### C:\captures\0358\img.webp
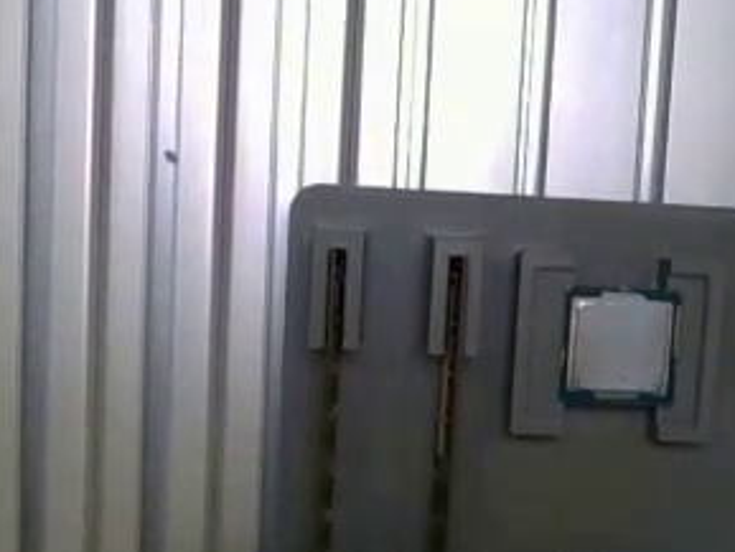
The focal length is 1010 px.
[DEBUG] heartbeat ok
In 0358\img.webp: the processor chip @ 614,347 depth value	31.4 cm.
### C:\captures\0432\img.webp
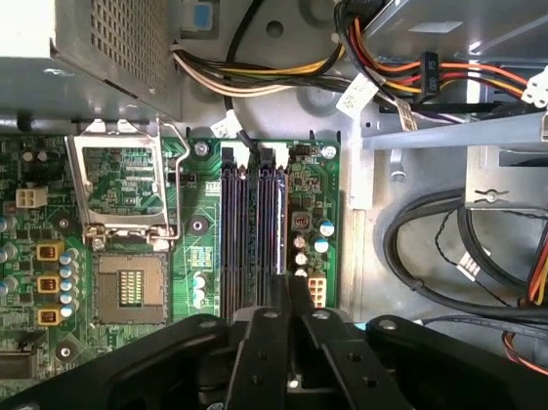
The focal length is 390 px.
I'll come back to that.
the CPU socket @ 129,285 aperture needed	3.9 cm.
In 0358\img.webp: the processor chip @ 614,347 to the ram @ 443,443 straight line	6.1 cm.
